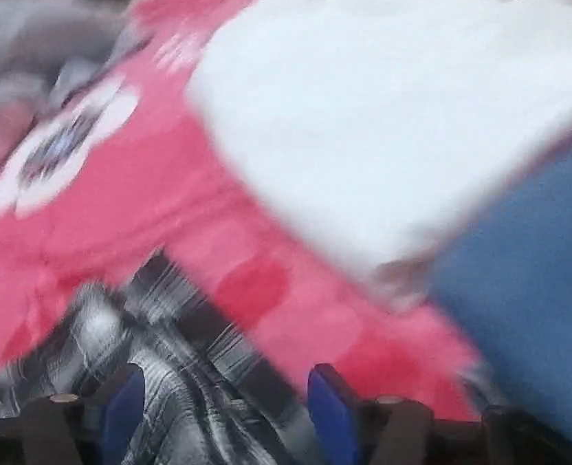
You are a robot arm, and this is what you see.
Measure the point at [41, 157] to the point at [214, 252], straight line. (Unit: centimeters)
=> 42.6 cm
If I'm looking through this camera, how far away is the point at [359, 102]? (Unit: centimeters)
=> 25.0 cm
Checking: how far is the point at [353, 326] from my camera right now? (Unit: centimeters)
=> 18.8 cm
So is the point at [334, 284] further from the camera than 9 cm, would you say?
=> yes
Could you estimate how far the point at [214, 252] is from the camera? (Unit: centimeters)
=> 26.5 cm
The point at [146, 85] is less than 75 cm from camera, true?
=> yes
